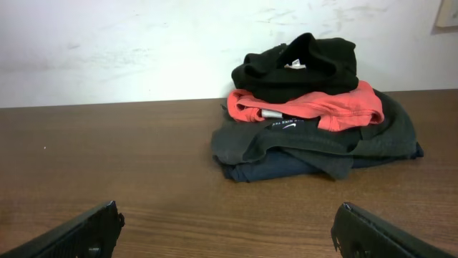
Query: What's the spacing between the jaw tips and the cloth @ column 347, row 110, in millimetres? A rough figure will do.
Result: around 277 mm
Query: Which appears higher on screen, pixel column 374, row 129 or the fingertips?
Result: pixel column 374, row 129
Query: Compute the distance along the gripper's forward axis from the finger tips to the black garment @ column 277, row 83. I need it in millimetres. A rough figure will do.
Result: around 265 mm
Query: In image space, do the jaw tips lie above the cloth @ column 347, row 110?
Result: no
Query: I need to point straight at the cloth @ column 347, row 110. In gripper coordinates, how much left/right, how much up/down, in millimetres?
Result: right 161 mm / down 37 mm
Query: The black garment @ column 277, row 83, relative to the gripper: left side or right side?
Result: right
